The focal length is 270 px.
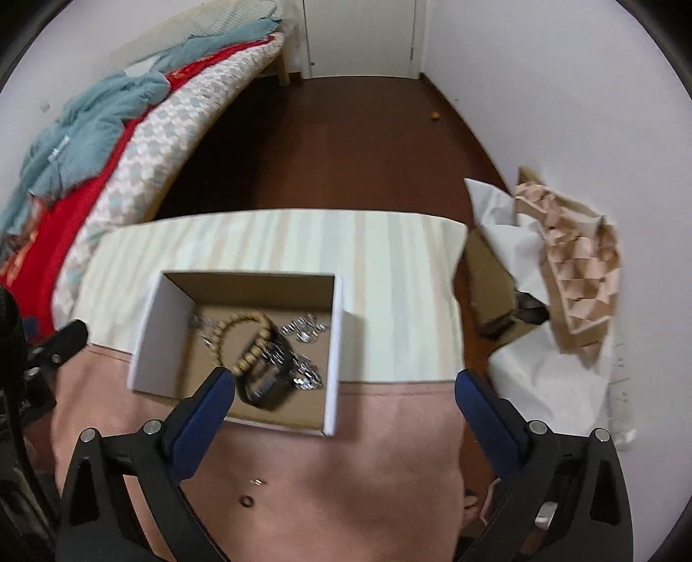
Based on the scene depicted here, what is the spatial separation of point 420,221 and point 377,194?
27.09 inches

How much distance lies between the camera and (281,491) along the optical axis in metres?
0.19

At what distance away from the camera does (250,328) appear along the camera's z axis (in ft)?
0.85

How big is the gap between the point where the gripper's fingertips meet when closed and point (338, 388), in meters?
0.12

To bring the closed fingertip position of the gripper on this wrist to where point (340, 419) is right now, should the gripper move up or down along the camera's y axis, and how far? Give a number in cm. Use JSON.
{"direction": "down", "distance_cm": 7.7}

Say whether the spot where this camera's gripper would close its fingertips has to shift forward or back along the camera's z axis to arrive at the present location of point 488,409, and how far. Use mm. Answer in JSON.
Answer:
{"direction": "back", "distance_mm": 55}

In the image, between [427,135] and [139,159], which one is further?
[427,135]

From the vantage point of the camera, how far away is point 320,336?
25.5cm

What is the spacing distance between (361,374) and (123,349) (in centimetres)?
29.8

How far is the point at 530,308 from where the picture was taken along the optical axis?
53.0 cm

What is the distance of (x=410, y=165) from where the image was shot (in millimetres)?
1030

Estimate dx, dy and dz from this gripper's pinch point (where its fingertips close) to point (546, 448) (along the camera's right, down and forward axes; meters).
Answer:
(0.058, 0.009, -0.079)

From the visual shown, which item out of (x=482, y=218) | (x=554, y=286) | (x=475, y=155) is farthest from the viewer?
(x=475, y=155)

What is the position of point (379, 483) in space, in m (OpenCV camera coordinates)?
(0.032, 0.170, 0.193)

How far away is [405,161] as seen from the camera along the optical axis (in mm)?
1042

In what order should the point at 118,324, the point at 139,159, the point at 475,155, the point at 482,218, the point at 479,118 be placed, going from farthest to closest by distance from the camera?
the point at 475,155, the point at 479,118, the point at 482,218, the point at 139,159, the point at 118,324

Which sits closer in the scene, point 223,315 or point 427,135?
point 223,315

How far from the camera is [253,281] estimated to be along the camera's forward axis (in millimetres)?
222

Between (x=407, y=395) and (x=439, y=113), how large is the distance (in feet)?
5.46

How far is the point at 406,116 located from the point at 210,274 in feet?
4.91

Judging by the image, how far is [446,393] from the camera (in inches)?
8.98

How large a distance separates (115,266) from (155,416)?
9.92 inches

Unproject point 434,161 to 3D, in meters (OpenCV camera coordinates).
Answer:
(0.405, -0.594, 1.049)

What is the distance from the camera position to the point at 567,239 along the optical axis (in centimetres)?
47.9

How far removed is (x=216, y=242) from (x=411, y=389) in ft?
0.94

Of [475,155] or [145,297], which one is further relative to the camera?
[475,155]

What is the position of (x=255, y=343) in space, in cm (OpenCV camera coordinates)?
(-8.2, 4.6, 23.7)
